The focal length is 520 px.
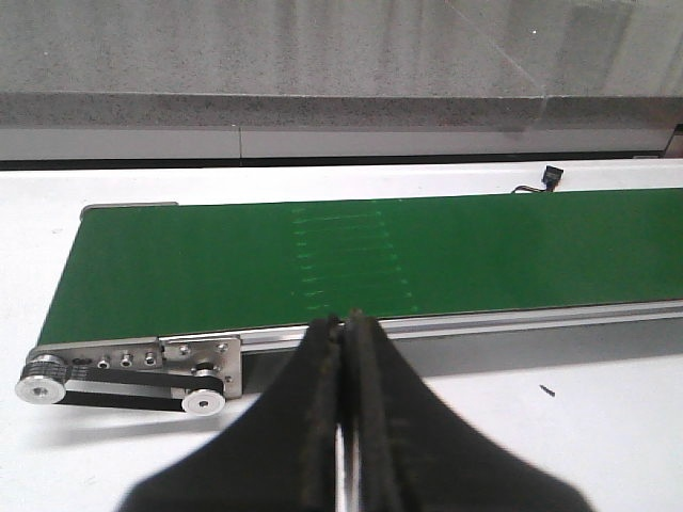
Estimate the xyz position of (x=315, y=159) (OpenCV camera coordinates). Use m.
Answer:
(-0.035, -0.097, 0.679)

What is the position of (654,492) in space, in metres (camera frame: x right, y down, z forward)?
(0.218, 0.180, 0.369)

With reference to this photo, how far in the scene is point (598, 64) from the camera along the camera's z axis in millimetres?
763

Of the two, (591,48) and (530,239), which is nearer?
(530,239)

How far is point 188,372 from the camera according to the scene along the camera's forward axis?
1.206 ft

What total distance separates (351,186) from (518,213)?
0.22 metres

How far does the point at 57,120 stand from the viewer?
0.58 m

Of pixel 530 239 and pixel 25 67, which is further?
pixel 25 67

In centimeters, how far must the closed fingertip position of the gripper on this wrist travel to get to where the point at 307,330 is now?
1.8

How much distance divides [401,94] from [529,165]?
21.4 centimetres

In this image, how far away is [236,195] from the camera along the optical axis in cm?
61.1

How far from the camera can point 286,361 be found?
43.4 centimetres

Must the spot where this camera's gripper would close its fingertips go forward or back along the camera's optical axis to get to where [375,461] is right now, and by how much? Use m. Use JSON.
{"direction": "back", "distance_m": 0.052}

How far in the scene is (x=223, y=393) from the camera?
0.36 meters

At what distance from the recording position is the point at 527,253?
1.479 feet

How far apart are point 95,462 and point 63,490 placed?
2.4 centimetres

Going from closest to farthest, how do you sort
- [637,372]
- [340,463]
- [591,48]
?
[340,463], [637,372], [591,48]

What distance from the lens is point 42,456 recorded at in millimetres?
356

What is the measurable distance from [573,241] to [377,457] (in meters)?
0.45

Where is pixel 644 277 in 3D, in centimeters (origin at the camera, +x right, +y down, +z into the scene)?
(24.9, 3.6, 43.8)

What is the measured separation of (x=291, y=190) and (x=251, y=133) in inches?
3.42

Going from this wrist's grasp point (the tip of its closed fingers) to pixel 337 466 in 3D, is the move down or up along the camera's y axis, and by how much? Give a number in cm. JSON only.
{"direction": "down", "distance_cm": 11.5}

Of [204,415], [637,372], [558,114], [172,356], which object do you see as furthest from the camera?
[558,114]

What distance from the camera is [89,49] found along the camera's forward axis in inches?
26.05

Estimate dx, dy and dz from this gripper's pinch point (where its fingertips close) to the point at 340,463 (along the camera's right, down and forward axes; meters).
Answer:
(-0.001, 0.111, 0.216)

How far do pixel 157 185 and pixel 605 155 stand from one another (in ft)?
1.97

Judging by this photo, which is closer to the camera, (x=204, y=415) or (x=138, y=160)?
(x=204, y=415)
